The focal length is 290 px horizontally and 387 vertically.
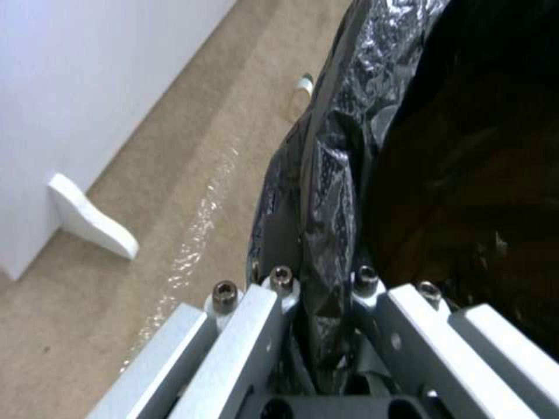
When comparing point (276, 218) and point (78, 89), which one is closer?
point (276, 218)

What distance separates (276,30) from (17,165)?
927mm

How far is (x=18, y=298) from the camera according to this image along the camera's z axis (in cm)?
47.3

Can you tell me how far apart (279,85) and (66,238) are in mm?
678

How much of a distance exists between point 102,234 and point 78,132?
142mm

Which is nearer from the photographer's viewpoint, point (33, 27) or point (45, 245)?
point (33, 27)

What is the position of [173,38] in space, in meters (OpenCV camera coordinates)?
(-0.271, -0.328, 0.726)

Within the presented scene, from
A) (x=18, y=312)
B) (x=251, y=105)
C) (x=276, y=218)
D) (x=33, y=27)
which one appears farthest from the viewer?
(x=251, y=105)

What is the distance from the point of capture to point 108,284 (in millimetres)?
525

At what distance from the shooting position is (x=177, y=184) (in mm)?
664

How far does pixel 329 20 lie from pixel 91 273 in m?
1.209

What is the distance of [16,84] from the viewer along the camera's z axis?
0.369m

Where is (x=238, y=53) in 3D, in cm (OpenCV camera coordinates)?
(-13.9, -39.6, 96.5)

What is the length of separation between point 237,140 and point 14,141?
18.47 inches

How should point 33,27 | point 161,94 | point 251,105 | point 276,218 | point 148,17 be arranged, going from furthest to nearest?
1. point 251,105
2. point 161,94
3. point 148,17
4. point 33,27
5. point 276,218

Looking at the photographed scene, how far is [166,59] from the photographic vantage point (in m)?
0.721

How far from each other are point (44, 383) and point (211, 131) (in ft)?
1.707

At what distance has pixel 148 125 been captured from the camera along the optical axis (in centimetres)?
71.3

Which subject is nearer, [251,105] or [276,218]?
[276,218]

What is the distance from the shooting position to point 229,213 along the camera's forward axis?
67.1 centimetres

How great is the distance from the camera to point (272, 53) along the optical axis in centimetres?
102.4

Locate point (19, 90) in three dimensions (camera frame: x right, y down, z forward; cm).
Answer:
(-34.7, -11.8, 37.6)

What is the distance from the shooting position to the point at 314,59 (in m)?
1.092
